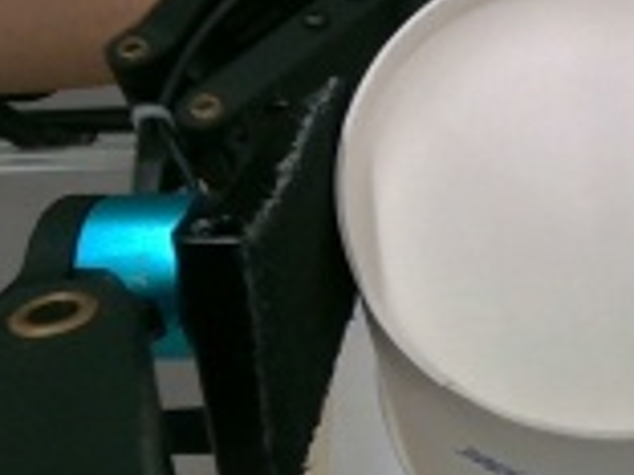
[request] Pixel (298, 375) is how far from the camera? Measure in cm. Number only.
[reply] 8.8
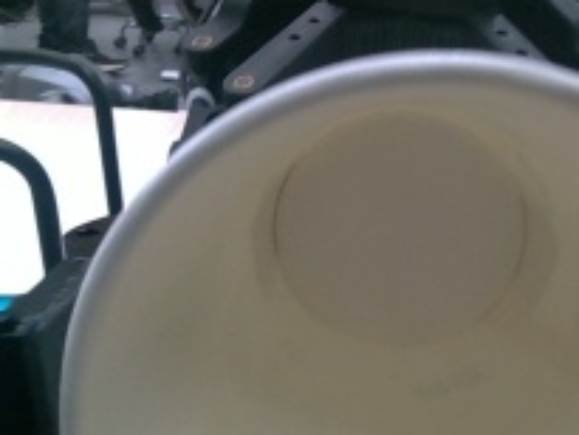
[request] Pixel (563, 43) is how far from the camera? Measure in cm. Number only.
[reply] 17.1
